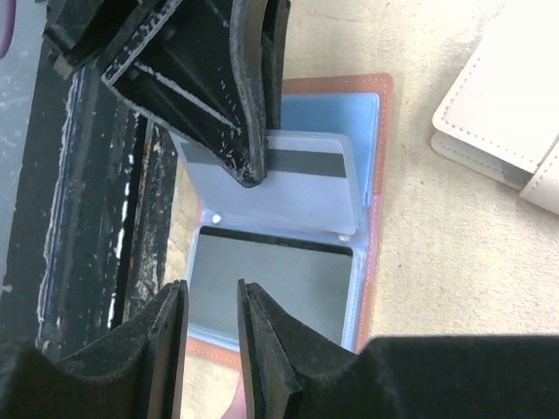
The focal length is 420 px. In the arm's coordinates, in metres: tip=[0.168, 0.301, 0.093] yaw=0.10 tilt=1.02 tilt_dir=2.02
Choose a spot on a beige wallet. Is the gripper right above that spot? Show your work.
Beige wallet: pixel (530, 112)
Where the gripper would land: (291, 294)
Gap right in the picture: about 0.106 m
Gap up in the picture: about 0.068 m
Picture right, in the arm's axes = (cos(yaw), sin(yaw)) = (cos(0.10), sin(0.10)) = (0.995, 0.100)
Picture up, in the arm's axes = (-sin(yaw), cos(yaw)) = (-0.100, 0.995)
Move = gap right * picture right + gap up * picture up = 0.106 * (0.995, 0.100) + 0.068 * (-0.100, 0.995) = (0.099, 0.078) m
Target = tip + move = (0.168, 0.301) + (0.099, 0.078) = (0.267, 0.379) m
Distance to move = sqrt(0.099^2 + 0.078^2) = 0.126 m
Lined up (within 0.02 m)? 0.126 >= 0.02, so no
